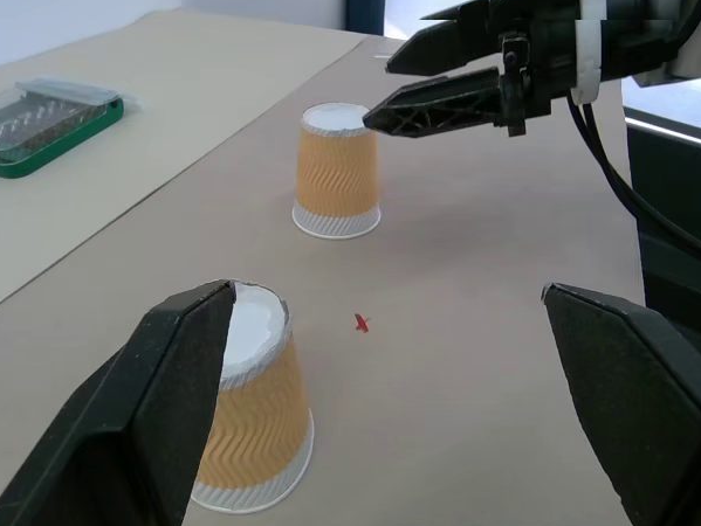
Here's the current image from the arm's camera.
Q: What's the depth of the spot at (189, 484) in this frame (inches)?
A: Approximately 3.0 inches.
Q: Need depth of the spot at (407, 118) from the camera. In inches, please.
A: Approximately 10.4 inches.
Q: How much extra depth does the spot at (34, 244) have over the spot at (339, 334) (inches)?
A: Approximately 2.1 inches.
